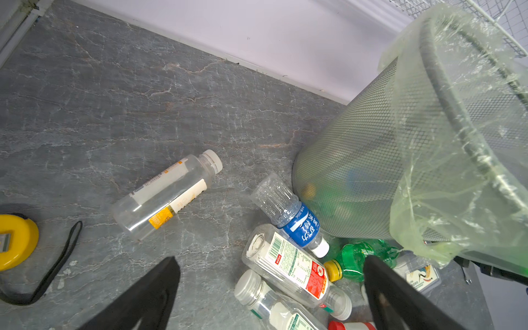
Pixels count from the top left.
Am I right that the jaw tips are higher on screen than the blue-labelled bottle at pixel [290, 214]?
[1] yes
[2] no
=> 2
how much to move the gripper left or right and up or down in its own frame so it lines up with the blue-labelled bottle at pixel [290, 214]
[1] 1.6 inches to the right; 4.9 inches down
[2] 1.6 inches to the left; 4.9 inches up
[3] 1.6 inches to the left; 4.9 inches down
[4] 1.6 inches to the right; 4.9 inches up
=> 1
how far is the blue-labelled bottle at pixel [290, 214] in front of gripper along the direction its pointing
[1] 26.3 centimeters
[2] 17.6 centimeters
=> 2
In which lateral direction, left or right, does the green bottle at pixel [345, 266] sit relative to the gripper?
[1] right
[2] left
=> 1
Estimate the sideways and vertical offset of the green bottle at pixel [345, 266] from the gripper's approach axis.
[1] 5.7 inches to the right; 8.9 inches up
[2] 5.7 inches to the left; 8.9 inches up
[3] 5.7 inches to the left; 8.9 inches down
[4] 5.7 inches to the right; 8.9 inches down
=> 4
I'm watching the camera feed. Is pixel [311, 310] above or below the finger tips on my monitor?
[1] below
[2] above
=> 1
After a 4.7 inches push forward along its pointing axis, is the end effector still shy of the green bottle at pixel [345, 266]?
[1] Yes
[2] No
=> 1
